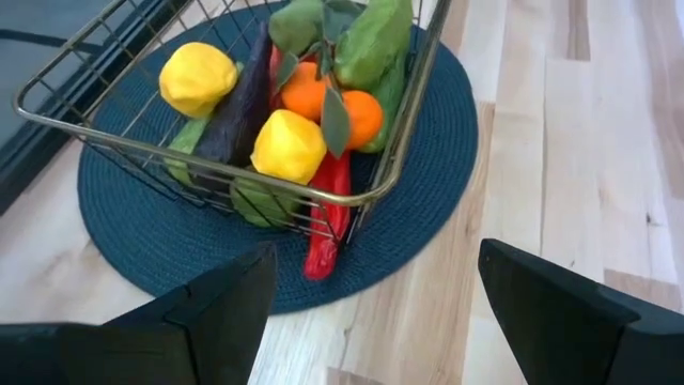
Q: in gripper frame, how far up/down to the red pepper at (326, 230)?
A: down 1.9 inches
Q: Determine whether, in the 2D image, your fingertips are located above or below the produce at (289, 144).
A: below
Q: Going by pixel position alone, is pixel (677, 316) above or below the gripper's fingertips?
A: below
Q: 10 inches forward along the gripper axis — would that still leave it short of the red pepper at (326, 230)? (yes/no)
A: no
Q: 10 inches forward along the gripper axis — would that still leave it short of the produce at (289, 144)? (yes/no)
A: no
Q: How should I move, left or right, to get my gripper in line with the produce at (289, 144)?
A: left
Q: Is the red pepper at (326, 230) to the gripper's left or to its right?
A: left
